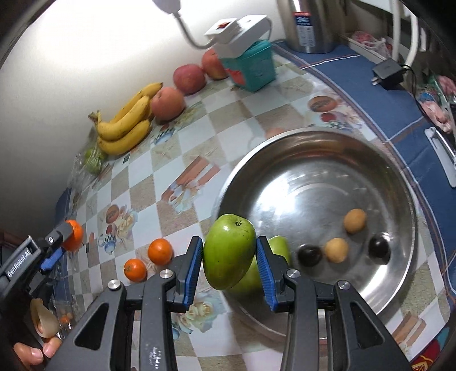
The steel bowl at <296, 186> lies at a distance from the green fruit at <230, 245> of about 13.4cm.
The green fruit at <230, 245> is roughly 3.3cm across.
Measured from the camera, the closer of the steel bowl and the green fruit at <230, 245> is the green fruit.
